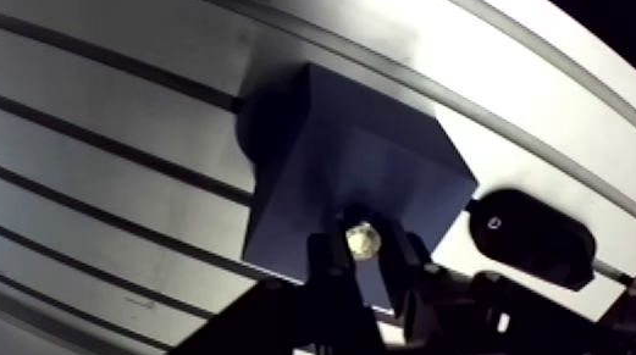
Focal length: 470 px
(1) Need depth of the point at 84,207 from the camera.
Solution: Looks like 268 mm.
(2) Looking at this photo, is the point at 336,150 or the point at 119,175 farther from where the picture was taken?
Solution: The point at 119,175 is more distant.
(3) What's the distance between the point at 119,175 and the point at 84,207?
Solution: Roughly 40 mm in a straight line.
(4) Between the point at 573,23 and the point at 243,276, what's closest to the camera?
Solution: The point at 573,23 is in front.
